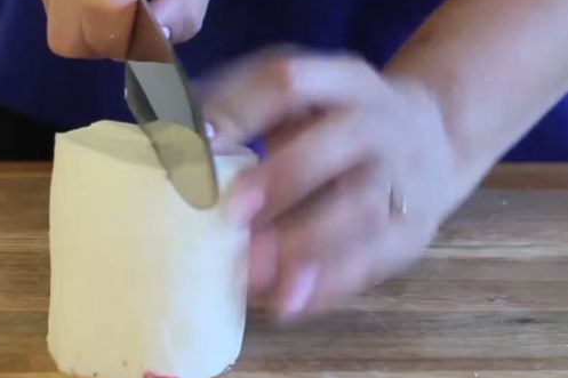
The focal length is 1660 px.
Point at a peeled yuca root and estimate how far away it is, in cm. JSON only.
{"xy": [140, 265], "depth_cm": 58.8}
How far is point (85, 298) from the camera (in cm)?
59.9
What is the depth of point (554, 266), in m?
0.706
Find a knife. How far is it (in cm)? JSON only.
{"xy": [168, 111], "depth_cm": 57.7}
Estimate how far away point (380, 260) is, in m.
0.579
